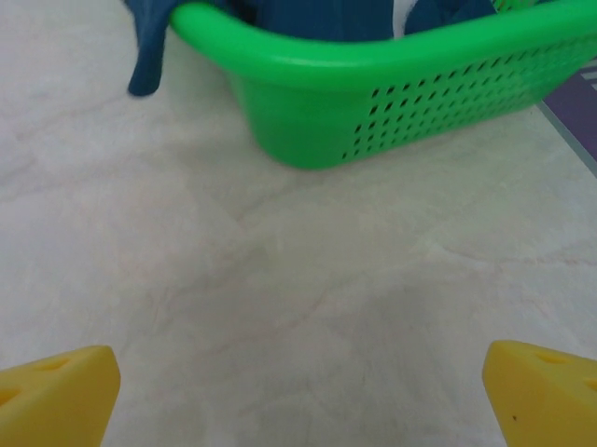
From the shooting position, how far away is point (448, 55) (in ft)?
0.371

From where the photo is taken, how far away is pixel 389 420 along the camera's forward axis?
144mm

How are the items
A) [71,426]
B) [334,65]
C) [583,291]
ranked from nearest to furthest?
[71,426] → [334,65] → [583,291]

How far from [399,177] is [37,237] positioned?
18.9 cm

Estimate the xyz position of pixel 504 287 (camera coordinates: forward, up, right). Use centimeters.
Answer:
(17.5, -3.0, 10.1)

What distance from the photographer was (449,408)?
14.7 cm

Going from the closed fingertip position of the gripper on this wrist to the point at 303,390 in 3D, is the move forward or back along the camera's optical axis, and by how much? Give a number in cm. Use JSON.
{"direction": "forward", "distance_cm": 5.5}

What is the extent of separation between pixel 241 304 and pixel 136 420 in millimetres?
59

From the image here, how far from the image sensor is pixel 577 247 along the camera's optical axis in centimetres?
18.9

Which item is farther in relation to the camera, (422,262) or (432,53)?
(422,262)

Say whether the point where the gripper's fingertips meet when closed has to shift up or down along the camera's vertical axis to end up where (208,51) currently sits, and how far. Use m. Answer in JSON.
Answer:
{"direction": "up", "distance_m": 0.088}

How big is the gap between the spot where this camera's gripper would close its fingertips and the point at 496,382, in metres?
0.048

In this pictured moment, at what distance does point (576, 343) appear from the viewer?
6.43 inches

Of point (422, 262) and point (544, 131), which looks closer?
point (422, 262)

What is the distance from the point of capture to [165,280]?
0.169 meters

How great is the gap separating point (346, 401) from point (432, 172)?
0.432ft

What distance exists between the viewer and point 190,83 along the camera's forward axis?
0.774ft

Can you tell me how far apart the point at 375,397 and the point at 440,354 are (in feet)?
0.115

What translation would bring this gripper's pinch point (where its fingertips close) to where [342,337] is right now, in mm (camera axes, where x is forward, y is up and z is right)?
(67, -14, 20)

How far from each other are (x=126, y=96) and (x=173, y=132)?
45 mm

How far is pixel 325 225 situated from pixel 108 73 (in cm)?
17.7

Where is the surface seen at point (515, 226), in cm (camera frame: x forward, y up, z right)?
(19.3, -0.1, 11.7)

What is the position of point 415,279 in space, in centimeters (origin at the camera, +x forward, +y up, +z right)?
(17.5, -2.6, 5.8)

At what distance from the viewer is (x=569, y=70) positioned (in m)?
0.194

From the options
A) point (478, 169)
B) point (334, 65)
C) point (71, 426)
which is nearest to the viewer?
point (71, 426)

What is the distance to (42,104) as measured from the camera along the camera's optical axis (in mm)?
220
